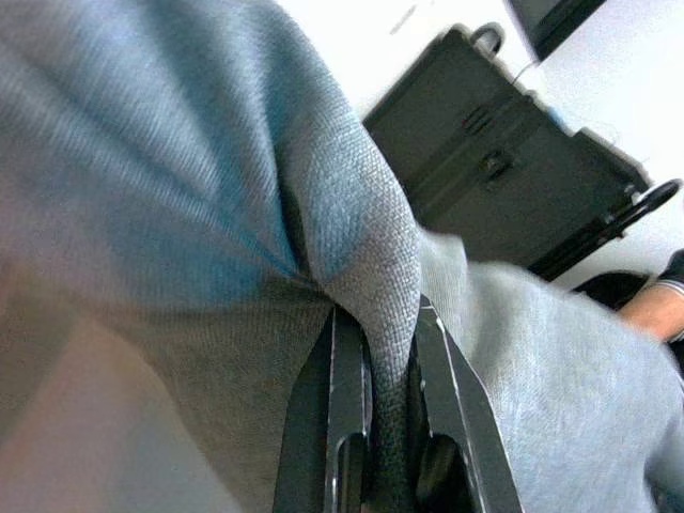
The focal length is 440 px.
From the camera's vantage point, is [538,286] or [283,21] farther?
[538,286]

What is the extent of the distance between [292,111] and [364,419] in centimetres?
6.0

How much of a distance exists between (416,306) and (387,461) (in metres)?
0.03

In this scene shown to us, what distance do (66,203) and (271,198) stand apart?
4.0 centimetres

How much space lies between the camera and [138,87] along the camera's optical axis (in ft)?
0.27

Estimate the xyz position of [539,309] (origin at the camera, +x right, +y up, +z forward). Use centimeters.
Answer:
(5.7, -1.6, 12.9)

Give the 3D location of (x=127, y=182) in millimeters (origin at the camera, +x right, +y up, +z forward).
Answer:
(-43, 14, 86)

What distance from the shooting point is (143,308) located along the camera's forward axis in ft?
0.34

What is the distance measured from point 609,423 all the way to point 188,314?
12.0 centimetres

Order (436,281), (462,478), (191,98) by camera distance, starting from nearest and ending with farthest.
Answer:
(462,478), (191,98), (436,281)

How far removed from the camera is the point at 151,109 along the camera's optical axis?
0.279ft

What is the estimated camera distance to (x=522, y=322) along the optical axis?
125mm

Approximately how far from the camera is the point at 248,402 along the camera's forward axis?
0.11 m

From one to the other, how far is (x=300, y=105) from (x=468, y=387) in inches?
2.45

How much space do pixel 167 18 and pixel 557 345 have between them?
126 millimetres

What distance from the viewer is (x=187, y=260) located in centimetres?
9.6

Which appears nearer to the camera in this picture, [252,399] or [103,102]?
[103,102]

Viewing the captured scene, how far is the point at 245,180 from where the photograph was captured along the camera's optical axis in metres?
0.09

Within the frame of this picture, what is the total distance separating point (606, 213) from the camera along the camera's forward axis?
0.85 metres

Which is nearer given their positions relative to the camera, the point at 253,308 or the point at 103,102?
the point at 103,102

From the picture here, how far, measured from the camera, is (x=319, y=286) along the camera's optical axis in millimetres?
95

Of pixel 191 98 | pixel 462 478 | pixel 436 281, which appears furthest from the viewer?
pixel 436 281

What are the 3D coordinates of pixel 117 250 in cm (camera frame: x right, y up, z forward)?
(-4.9, 0.1, 9.3)
